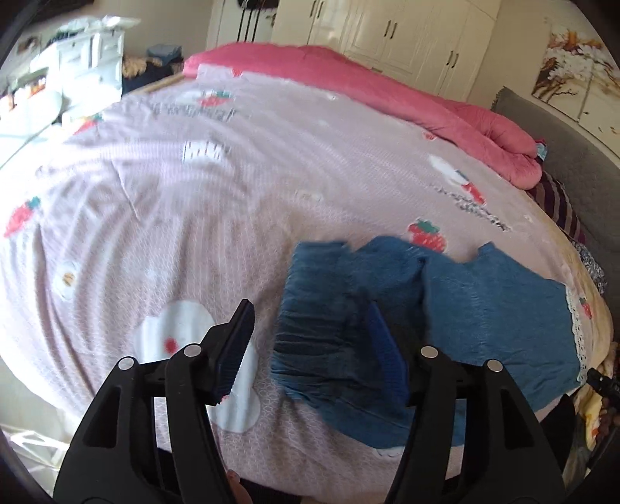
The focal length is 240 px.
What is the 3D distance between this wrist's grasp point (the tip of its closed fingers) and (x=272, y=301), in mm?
42

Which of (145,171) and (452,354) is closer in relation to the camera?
(452,354)

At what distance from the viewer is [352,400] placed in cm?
10.0

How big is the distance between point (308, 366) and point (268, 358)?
4.3 centimetres

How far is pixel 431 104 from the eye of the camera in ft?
1.994

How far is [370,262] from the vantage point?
143mm

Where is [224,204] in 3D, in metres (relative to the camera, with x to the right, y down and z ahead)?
(-0.082, -0.041, 0.215)

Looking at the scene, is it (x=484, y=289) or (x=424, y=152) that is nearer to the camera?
(x=484, y=289)

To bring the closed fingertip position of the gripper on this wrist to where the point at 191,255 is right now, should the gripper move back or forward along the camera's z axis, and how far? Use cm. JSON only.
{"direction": "forward", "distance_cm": 3.8}

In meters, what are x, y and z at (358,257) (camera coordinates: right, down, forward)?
(0.030, 0.006, 0.143)

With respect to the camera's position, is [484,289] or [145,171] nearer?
[484,289]

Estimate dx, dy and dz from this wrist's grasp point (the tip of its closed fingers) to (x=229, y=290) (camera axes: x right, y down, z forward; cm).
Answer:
(-5.7, -0.5, 3.0)

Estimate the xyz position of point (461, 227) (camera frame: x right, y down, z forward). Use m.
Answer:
(0.230, -0.030, 0.309)

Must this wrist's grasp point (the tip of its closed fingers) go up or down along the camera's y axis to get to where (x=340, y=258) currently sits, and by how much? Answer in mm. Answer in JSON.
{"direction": "up", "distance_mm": 28}

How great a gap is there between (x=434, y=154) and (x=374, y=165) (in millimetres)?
251

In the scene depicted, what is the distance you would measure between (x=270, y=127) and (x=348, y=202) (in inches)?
7.95

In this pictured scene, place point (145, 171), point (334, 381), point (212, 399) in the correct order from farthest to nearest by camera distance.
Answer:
1. point (145, 171)
2. point (334, 381)
3. point (212, 399)

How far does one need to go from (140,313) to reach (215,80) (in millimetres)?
727

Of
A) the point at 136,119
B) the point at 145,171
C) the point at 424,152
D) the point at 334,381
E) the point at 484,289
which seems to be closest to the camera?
the point at 334,381

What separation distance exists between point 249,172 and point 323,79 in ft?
1.781

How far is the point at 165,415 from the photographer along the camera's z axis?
99 mm

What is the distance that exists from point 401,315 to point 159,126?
0.419m

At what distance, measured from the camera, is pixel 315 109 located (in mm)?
477

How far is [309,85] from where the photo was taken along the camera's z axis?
1.927 feet

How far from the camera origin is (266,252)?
0.191 m

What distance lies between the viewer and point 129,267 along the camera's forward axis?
14.4cm

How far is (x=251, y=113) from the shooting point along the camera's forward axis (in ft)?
1.290
